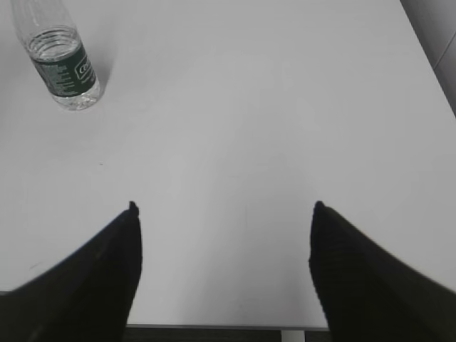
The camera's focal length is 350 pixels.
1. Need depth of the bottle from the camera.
Roughly 15.1 inches from the viewpoint.
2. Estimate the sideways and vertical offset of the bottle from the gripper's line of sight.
It needs 6.8 inches to the left and 0.4 inches up.
